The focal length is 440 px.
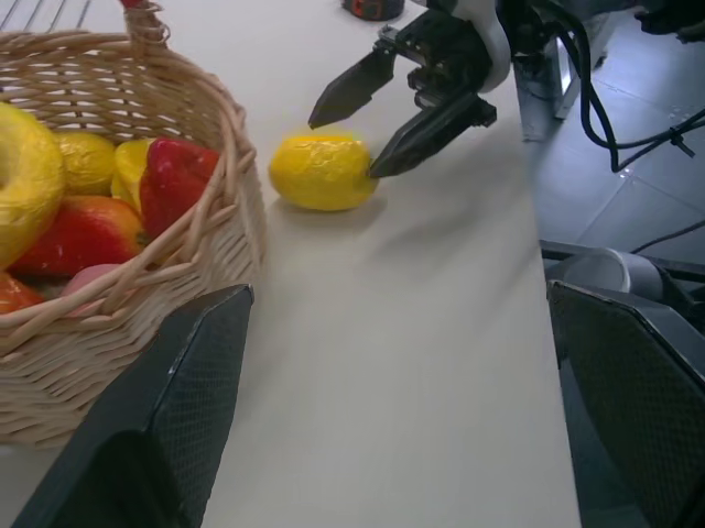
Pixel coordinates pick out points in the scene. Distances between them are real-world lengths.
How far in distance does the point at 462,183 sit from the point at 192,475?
29.8 centimetres

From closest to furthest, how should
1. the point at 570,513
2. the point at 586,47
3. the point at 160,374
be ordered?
the point at 160,374, the point at 570,513, the point at 586,47

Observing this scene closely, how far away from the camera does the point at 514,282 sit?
0.279 meters

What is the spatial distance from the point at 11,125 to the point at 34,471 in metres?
0.170

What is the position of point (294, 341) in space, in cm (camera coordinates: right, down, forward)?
(-3.3, 4.3, 24.6)

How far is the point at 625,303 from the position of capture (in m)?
0.078

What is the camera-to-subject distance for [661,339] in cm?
6.7

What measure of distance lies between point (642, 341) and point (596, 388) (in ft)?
0.055

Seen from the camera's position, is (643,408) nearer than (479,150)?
Yes

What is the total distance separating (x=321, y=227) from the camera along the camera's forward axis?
298 mm

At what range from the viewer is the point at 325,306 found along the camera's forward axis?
262mm

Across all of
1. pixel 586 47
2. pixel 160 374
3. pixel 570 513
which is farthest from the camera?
pixel 586 47

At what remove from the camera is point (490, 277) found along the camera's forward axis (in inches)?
11.04

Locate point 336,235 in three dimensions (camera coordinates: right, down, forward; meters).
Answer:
(-0.011, -0.020, 0.294)

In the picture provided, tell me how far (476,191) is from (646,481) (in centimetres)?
27.3

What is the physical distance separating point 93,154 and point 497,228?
0.884 feet

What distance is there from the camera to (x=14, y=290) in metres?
0.192

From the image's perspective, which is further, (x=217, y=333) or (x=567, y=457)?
(x=567, y=457)

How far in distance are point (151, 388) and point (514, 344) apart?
231mm

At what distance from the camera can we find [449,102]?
26.4 centimetres

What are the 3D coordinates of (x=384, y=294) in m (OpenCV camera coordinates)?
(0.020, 0.018, 0.269)

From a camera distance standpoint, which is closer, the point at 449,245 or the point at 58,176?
the point at 58,176

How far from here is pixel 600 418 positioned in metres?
0.081
